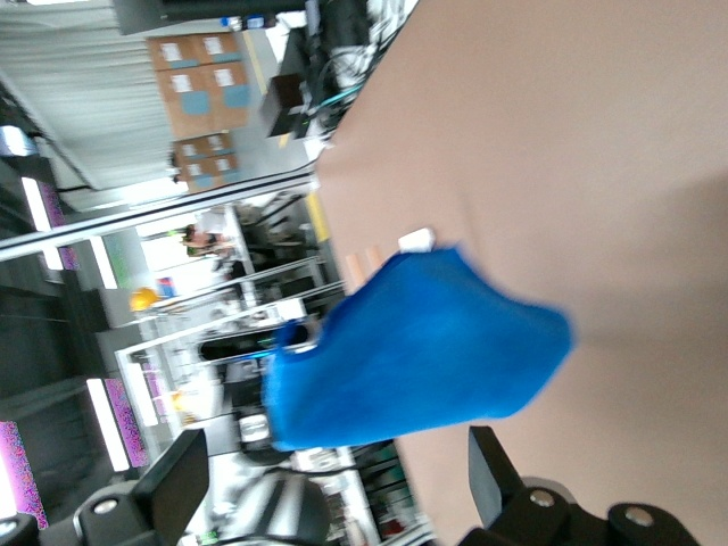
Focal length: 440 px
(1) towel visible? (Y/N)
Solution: Y
